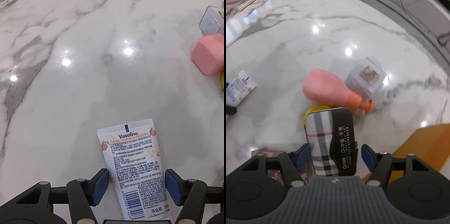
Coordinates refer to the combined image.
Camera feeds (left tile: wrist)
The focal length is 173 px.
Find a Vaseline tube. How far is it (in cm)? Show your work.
Pixel: (136, 169)
Opposite edges: (112, 178), (162, 168)
Apparent span = √((162 - 112)² + (178 - 168)²) = 51 px
True span ≈ 4.4 cm
Distance from the camera = focal length × true span / apparent span = 173 × 4.4 / 51 = 14.9 cm
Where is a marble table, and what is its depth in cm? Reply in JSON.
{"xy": [67, 94], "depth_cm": 17.8}
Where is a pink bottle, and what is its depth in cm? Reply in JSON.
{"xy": [214, 54], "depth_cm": 16.4}
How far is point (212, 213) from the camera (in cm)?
16.2
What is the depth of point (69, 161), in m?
0.163
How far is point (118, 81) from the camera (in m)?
0.187
